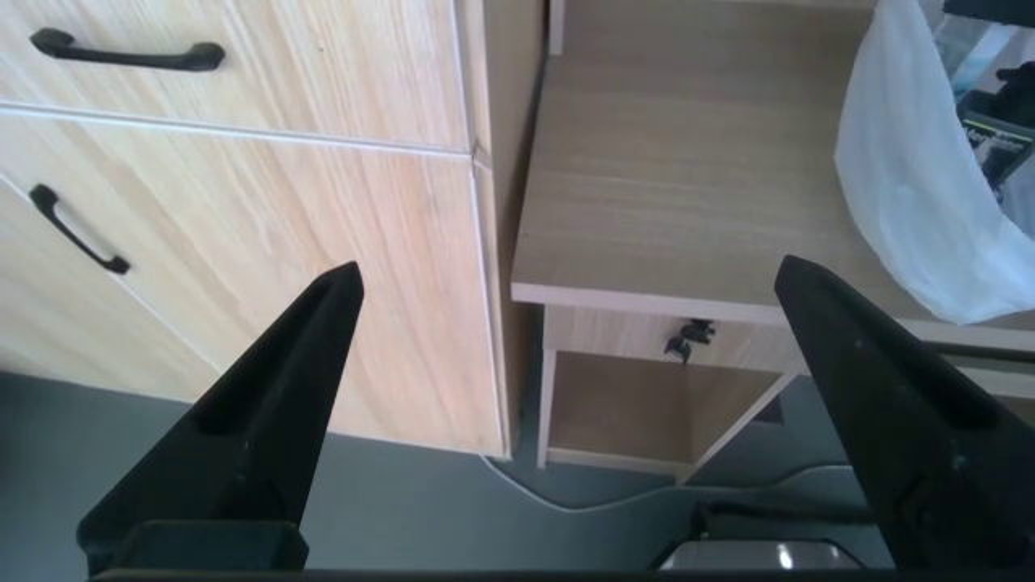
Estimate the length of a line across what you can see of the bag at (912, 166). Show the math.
Physical size ≈ 25.0 cm
Opposite edges: (857, 52), (987, 321)
Size in the image = sqrt((987 - 857)^2 + (321 - 52)^2) = 299 px
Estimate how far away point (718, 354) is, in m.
0.546
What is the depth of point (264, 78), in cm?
35.0
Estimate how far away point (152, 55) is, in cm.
33.1
